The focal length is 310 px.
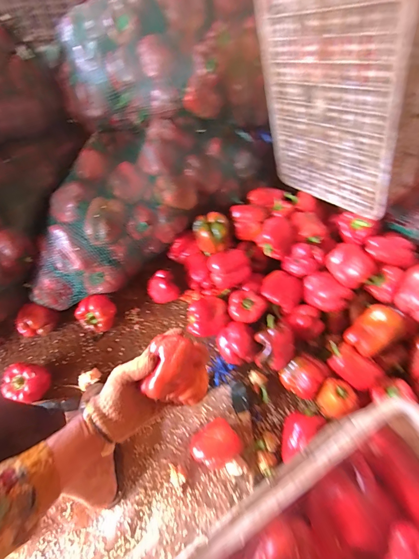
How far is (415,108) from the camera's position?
0.619 m

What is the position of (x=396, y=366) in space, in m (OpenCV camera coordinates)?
(0.453, 0.209, 0.744)

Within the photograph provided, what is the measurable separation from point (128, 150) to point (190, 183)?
19.4 centimetres

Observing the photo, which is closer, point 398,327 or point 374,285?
point 398,327

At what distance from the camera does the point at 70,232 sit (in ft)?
2.380

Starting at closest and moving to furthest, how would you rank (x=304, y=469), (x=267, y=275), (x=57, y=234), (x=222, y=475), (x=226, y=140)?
(x=304, y=469) < (x=222, y=475) < (x=57, y=234) < (x=267, y=275) < (x=226, y=140)

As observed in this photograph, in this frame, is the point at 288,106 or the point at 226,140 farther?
the point at 226,140

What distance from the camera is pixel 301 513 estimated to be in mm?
424

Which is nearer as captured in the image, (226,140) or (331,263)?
(331,263)

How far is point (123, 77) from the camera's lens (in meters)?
0.798

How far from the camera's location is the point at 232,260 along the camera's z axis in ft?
2.536

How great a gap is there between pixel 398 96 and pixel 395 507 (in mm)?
657

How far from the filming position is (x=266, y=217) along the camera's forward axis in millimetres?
826

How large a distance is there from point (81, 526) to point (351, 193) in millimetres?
949

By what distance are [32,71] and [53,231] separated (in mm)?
468

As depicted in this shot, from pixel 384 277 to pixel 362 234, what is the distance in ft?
0.418

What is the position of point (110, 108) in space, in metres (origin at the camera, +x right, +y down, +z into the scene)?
(-0.267, -0.463, 0.834)

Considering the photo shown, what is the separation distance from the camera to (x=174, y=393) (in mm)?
392

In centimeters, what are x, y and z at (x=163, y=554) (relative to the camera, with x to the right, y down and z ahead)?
(-8.7, 52.4, 58.7)

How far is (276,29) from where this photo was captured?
26.91 inches

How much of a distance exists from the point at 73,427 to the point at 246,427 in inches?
17.23

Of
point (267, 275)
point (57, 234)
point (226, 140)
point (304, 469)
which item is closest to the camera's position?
point (304, 469)

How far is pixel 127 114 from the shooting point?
2.734 ft
